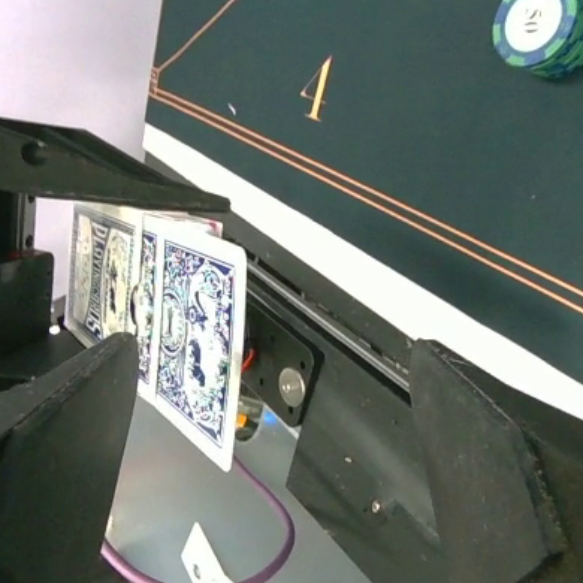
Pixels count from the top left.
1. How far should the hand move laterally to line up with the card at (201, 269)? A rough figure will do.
2cm left, approximately.
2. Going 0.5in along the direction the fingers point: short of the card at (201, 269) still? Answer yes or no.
yes
